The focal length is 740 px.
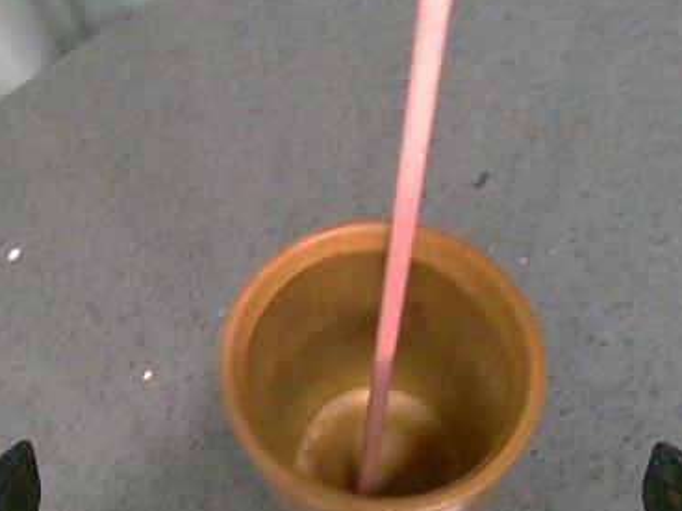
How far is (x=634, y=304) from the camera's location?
33.8 centimetres

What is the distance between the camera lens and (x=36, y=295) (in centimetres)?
35.2

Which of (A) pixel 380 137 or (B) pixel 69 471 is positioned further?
(A) pixel 380 137

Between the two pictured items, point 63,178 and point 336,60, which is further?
point 336,60

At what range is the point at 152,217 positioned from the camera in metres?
0.373

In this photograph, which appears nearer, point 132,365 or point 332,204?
point 132,365

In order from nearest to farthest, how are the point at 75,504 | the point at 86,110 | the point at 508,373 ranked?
the point at 508,373 → the point at 75,504 → the point at 86,110

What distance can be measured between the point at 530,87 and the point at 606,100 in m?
0.038

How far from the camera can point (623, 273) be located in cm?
34.6

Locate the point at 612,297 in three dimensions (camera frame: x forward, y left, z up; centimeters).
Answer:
(34.0, -12.0, -1.9)

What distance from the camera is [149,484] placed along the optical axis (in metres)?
0.301

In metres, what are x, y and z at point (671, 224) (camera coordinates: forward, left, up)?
(0.359, -0.152, 0.014)

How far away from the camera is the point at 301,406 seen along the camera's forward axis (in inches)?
10.91

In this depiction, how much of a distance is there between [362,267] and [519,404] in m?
0.060

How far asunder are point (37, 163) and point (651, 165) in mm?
317

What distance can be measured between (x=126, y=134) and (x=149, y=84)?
38 millimetres

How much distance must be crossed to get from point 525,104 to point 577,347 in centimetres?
13.8

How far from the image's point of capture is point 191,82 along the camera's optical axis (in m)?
0.421

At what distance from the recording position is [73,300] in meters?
0.349

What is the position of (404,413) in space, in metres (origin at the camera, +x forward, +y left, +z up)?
(0.300, -0.025, -0.064)

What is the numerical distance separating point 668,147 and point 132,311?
27.4 cm

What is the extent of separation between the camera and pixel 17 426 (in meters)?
0.316

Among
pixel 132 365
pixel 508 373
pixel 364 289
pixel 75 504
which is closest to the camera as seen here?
pixel 508 373
